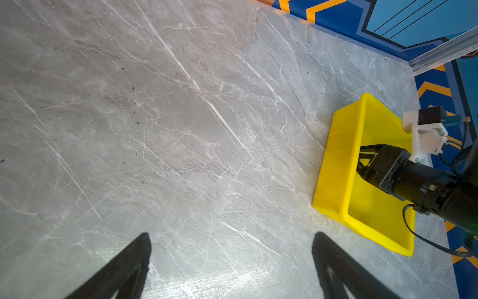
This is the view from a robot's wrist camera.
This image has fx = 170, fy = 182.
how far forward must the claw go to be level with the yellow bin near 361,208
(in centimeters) 21.1
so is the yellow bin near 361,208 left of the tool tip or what Nope
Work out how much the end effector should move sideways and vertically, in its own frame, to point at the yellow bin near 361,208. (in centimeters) right 28.7; down 19.4
